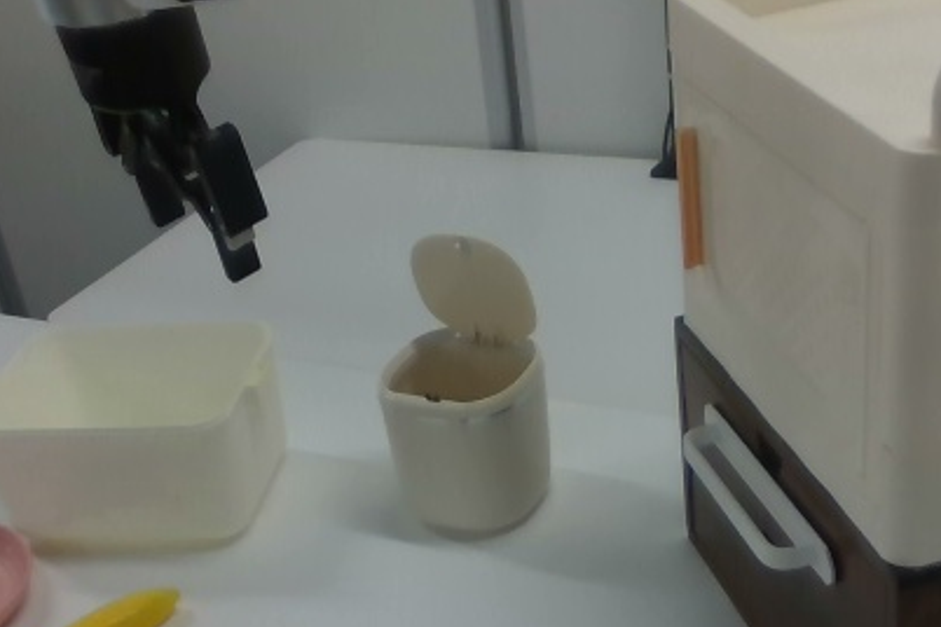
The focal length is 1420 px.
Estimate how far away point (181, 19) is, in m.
0.770
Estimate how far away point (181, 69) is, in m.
0.780
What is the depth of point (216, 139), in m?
0.779
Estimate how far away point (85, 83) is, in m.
0.782
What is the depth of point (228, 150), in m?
0.785
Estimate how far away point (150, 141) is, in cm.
81.0
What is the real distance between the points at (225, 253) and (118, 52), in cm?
13.3
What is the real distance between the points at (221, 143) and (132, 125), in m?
0.078
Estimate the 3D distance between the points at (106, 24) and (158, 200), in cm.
16.1
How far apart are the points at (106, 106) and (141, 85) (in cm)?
2.7
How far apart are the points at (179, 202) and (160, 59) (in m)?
0.155
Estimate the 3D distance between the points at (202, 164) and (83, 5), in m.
0.101
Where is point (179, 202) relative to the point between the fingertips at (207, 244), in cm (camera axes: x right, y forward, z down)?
-2.3, 2.4, -3.1
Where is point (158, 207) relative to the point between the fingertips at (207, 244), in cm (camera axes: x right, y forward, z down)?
-3.4, 1.6, -2.6
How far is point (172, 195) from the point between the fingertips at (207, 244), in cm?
4.7
